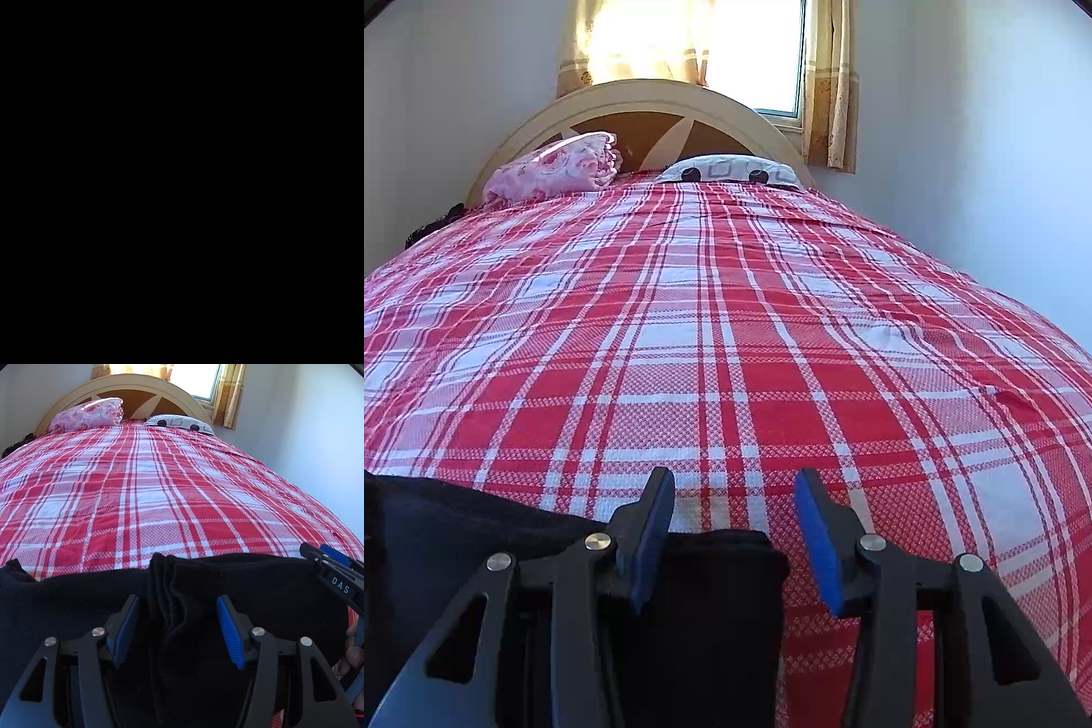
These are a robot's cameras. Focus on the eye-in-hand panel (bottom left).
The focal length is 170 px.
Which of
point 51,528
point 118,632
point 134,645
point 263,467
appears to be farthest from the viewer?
point 263,467

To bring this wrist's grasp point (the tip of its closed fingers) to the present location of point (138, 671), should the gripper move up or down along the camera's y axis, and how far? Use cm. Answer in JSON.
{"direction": "down", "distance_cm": 3.5}

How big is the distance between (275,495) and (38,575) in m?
0.53

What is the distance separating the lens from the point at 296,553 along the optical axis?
7.39 inches

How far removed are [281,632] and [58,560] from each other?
8.76 inches

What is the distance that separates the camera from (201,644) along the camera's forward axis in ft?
0.32

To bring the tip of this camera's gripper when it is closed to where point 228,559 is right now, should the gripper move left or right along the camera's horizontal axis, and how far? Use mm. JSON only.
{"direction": "right", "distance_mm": 43}

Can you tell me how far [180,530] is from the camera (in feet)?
0.60

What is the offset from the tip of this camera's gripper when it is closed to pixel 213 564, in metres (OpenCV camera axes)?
(0.028, -0.028, 0.003)

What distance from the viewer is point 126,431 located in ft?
2.52

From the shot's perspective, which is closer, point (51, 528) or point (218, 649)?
point (218, 649)

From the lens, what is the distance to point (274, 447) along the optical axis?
1.55 m

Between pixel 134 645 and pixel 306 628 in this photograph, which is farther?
pixel 306 628

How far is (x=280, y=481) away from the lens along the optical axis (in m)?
0.62

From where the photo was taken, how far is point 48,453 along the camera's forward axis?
15.46 inches

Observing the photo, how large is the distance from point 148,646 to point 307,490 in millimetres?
1818

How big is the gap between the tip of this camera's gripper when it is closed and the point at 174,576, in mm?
28

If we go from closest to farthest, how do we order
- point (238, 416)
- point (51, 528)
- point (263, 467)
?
1. point (51, 528)
2. point (263, 467)
3. point (238, 416)

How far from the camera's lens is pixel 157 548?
164 mm

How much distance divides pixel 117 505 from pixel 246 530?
17.5 centimetres

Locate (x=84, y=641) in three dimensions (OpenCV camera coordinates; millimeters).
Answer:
(-44, 42, 59)

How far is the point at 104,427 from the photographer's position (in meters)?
0.85

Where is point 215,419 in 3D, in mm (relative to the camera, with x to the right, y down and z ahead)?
(365, -1373, 1463)

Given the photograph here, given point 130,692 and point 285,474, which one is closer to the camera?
point 130,692

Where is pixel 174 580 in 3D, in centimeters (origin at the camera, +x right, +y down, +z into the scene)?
(-0.5, 2.2, 10.9)

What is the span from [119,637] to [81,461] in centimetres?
43.0

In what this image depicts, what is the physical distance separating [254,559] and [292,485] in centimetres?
72.3
